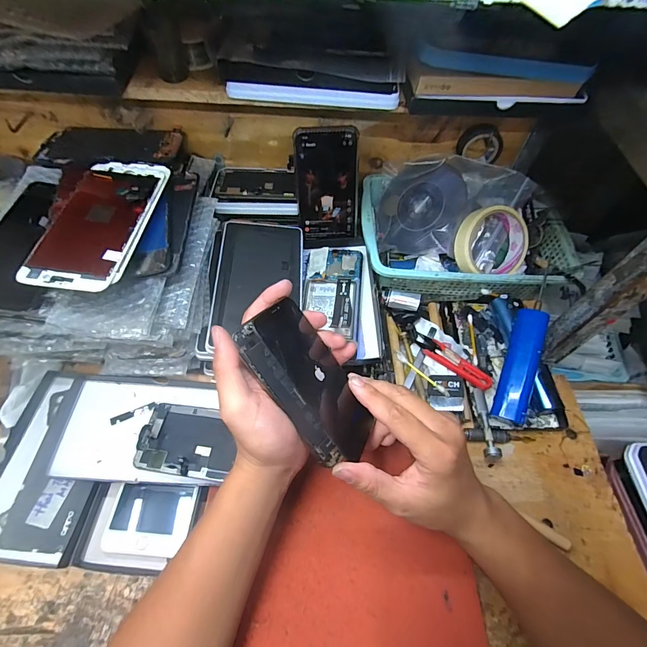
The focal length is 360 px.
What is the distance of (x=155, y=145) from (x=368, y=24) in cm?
27.9

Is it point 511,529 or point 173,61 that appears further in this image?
point 173,61

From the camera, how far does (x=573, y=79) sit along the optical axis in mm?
356

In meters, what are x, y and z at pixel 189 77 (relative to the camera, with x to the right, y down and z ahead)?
(-0.144, -0.266, 0.391)

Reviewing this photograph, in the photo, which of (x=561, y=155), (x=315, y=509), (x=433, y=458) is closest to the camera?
(x=433, y=458)

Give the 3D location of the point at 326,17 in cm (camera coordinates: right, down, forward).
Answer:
(0.3, -31.9, 37.6)

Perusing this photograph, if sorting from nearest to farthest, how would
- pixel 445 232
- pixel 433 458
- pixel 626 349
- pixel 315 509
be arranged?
pixel 433 458 < pixel 315 509 < pixel 445 232 < pixel 626 349

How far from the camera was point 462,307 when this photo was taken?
491mm

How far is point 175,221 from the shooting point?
36.4cm

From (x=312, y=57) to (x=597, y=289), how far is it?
14.54 inches

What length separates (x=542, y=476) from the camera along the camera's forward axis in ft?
1.269

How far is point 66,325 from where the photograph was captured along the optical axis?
0.319m

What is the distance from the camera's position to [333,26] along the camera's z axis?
37.0cm

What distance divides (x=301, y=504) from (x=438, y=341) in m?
0.244

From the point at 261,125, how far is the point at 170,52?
0.171 metres

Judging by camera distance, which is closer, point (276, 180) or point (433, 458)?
point (433, 458)

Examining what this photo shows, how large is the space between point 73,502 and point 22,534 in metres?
0.043

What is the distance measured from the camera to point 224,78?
36.6 cm

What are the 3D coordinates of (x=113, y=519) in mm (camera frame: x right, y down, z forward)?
(-199, 185, 341)

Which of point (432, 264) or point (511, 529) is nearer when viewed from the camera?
point (511, 529)

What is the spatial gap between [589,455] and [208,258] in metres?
0.491

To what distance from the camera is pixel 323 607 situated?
0.315 metres

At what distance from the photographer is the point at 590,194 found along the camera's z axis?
69.7cm
